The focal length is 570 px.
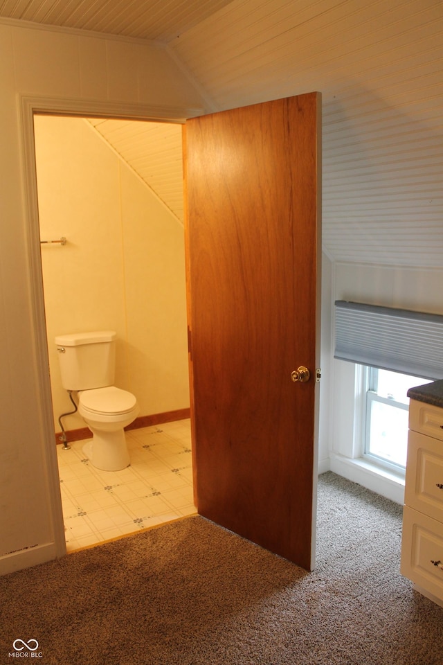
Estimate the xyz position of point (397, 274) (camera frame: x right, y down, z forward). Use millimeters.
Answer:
(818, -268, 2646)

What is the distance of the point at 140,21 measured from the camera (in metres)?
2.13

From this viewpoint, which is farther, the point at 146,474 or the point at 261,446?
the point at 146,474

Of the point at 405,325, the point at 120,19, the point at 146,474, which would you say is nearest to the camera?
the point at 120,19

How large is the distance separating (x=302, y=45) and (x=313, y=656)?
79.7 inches

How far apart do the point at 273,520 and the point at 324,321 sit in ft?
3.68

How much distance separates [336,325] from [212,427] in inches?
34.8

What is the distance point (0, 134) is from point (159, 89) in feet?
2.29

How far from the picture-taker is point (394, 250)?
2.56 m

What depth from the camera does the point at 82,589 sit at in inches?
87.9

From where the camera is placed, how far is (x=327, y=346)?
3094mm

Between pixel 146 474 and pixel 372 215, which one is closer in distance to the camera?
pixel 372 215

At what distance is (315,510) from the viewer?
225 cm

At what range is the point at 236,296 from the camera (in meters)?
2.38

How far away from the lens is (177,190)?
3539mm

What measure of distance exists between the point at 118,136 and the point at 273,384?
1943mm

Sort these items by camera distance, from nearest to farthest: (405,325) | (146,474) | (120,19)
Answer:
(120,19), (405,325), (146,474)

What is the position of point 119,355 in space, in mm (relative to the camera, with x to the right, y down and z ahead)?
(-690, 157, 3850)

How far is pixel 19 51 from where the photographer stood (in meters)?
2.12

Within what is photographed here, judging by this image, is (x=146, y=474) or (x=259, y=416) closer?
(x=259, y=416)

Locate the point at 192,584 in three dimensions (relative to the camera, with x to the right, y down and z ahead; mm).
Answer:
(-113, 992, 2240)

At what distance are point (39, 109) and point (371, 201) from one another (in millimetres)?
1366

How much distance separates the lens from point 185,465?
11.2 ft
